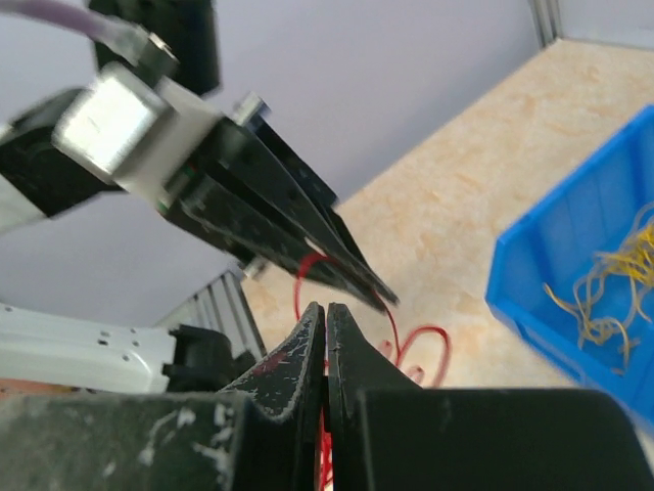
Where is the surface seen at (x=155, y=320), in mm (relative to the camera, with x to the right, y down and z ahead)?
(-308, 136, 803)

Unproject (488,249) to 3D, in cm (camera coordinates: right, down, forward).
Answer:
(20.0, 0.5, 53.8)

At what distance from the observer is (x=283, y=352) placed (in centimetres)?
9.8

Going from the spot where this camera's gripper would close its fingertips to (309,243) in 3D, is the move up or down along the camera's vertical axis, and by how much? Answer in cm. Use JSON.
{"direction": "up", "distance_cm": 2.2}

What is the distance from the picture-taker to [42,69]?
0.568m

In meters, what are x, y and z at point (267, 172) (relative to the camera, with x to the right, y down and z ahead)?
(-0.030, -0.037, 0.226)

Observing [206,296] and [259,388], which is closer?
[259,388]

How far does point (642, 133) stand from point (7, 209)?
0.533 meters

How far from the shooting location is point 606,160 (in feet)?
1.321

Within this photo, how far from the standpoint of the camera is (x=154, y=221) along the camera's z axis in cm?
71.8

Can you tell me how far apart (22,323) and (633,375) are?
1.655 feet

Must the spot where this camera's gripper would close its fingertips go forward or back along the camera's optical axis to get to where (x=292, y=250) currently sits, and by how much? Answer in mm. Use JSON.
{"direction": "forward", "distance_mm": 89}

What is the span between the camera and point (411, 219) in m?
0.647

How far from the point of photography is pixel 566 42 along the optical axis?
2.435ft

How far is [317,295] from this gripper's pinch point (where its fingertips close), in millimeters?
497

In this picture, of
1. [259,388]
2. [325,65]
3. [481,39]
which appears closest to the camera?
[259,388]

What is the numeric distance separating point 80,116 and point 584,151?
1.916ft

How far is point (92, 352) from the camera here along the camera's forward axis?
417mm

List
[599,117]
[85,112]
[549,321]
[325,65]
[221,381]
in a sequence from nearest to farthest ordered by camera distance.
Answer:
[85,112], [549,321], [221,381], [599,117], [325,65]

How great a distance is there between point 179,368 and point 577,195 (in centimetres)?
42.2

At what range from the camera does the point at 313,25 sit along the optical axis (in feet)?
2.159

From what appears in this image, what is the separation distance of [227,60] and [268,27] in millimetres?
76

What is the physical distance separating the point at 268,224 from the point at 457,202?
44.8 cm

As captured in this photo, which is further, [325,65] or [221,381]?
[325,65]

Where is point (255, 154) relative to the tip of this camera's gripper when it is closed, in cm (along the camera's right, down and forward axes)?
(-3.6, -6.6, 7.2)

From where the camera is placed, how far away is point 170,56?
0.186m

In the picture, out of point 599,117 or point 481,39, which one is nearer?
point 599,117
